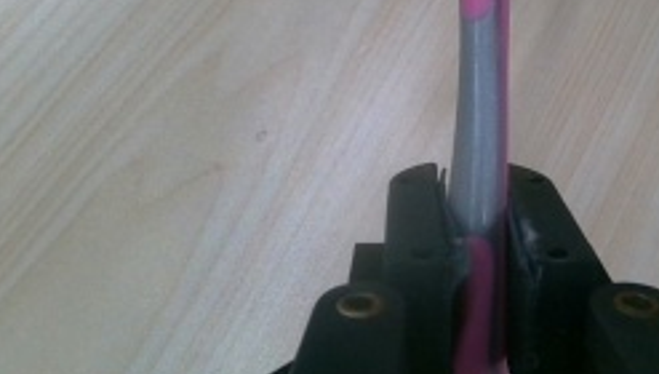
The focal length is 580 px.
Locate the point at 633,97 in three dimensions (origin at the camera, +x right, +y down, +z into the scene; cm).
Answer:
(9.3, -2.7, 16.5)

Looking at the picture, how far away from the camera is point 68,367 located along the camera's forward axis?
16.1 centimetres

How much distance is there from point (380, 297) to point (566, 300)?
24 millimetres

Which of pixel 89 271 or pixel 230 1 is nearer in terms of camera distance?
pixel 89 271

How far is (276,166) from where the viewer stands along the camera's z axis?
0.561 ft

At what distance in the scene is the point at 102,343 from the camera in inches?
6.39

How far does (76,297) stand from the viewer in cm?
16.7

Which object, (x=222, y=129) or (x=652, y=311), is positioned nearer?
(x=652, y=311)

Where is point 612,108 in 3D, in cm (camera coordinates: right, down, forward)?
(8.6, -2.4, 16.5)

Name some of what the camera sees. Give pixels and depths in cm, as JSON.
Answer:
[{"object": "handle", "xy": [481, 97], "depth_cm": 7.2}]

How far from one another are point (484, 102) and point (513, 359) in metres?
0.036

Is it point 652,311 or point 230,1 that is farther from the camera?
point 230,1

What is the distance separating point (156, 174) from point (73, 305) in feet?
0.134

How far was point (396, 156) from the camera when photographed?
0.552 ft

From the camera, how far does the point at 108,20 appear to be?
19.1cm

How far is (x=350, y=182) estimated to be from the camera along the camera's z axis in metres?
0.167

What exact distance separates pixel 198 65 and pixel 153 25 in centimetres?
2.1

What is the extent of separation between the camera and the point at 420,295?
0.070 metres
